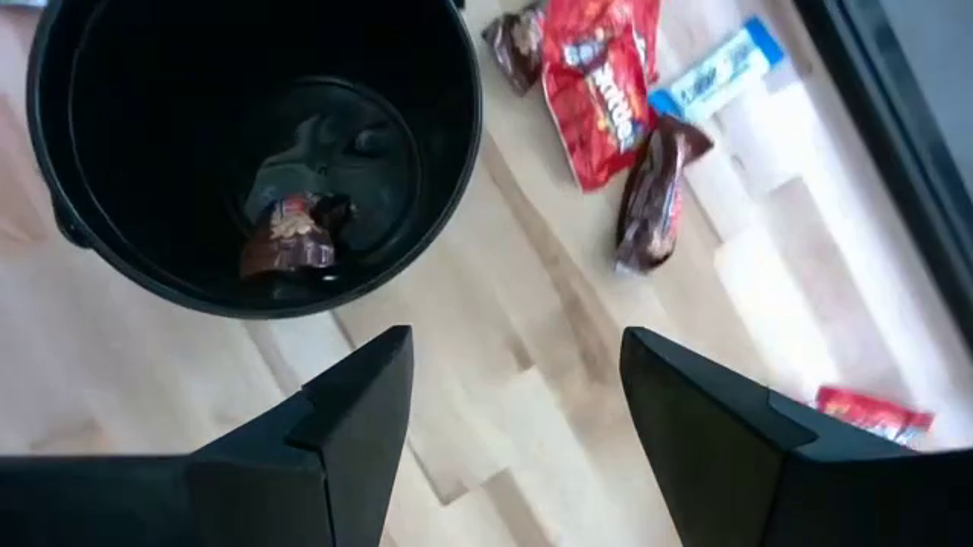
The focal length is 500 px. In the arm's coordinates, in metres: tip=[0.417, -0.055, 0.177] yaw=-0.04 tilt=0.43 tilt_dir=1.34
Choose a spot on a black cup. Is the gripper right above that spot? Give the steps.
Black cup: pixel (177, 90)
Spot straight below the gripper: (475, 320)
Error right in the picture ≈ -0.141 m
Error up in the picture ≈ 0.106 m
Picture right, in the arm's axes = (cos(yaw), sin(yaw)) = (cos(-0.04), sin(-0.04)) = (0.999, -0.040)
Picture up, in the arm's axes = (-sin(yaw), cos(yaw)) = (0.040, 0.999)
Move = error right × picture right + error up × picture up = -0.141 × (0.999, -0.040) + 0.106 × (0.040, 0.999) = (-0.137, 0.112) m
New position = tip + move = (0.417, -0.055) + (-0.137, 0.112) = (0.280, 0.057) m
Length of the move = √((-0.137)² + 0.112²) = 0.177 m
Lined up (within 0.02 m)? 0.177 ≥ 0.02, so no
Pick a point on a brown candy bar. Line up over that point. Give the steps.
Brown candy bar: pixel (677, 143)
Spot straight below the gripper: (475, 320)
Error right in the picture ≈ 0.116 m
Error up in the picture ≈ 0.104 m
Picture right, in the arm's axes = (cos(yaw), sin(yaw)) = (cos(-0.04), sin(-0.04)) = (0.999, -0.040)
Picture up, in the arm's axes = (-sin(yaw), cos(yaw)) = (0.040, 0.999)
Move = error right × picture right + error up × picture up = 0.116 × (0.999, -0.040) + 0.104 × (0.040, 0.999) = (0.120, 0.099) m
New position = tip + move = (0.417, -0.055) + (0.120, 0.099) = (0.537, 0.044) m
Length of the move = √(0.120² + 0.099²) = 0.156 m
Lined up before the move (within 0.02 m)? 0.156 ≥ 0.02, so no
